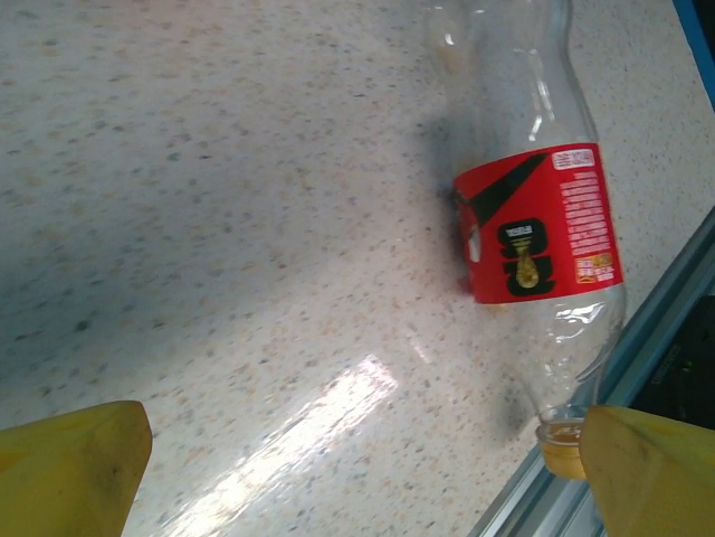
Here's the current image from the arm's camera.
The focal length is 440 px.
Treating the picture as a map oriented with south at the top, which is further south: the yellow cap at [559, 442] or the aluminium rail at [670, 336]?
the aluminium rail
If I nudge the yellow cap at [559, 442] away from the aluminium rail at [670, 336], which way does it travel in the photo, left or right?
left
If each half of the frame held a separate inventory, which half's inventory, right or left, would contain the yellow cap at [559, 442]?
right
